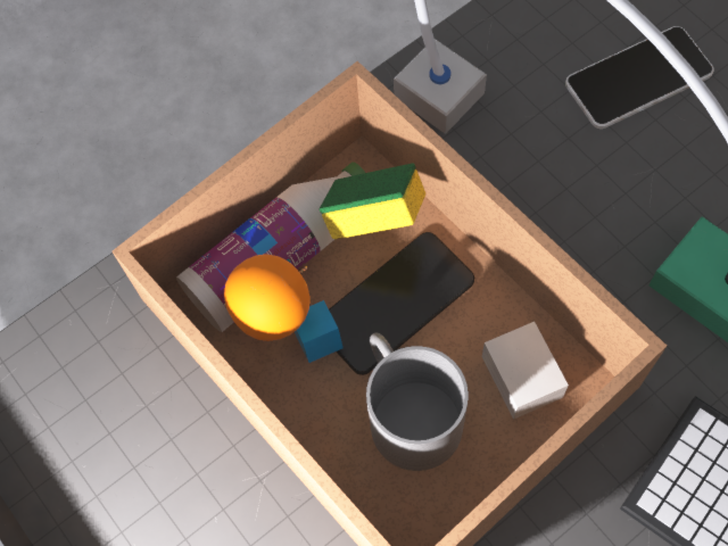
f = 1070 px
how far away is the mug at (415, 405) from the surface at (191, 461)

~22.0 cm

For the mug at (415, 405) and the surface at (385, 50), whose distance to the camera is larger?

the surface at (385, 50)

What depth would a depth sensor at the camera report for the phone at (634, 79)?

~115.2 cm

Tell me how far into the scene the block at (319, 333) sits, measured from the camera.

~100.3 cm

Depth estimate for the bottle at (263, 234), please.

~102.6 cm

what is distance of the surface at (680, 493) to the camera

~96.7 cm

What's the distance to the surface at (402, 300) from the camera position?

~105.8 cm

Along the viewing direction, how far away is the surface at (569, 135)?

~113.7 cm

